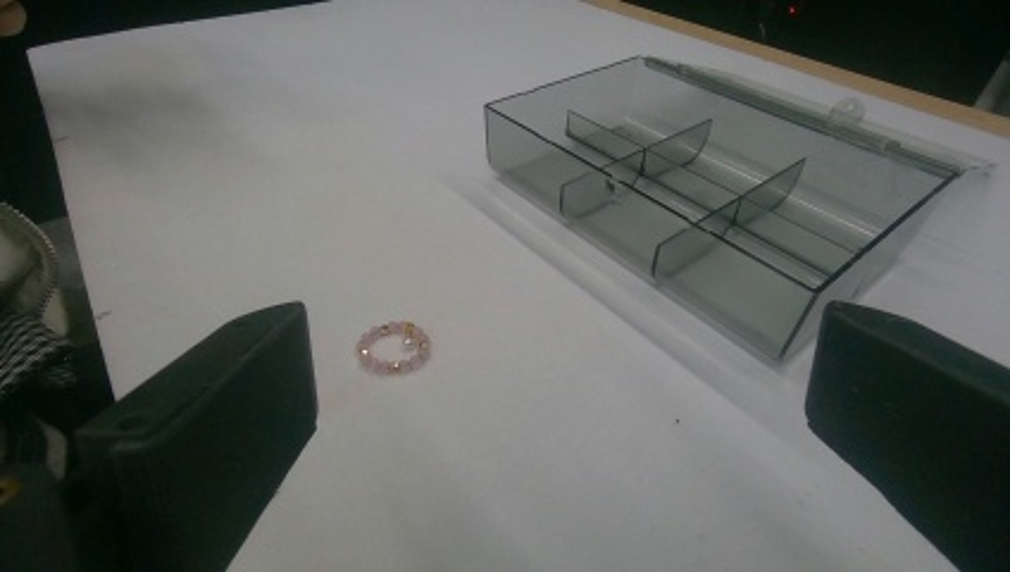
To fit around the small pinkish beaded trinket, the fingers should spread 29 mm.
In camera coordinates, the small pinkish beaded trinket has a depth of 207 mm.
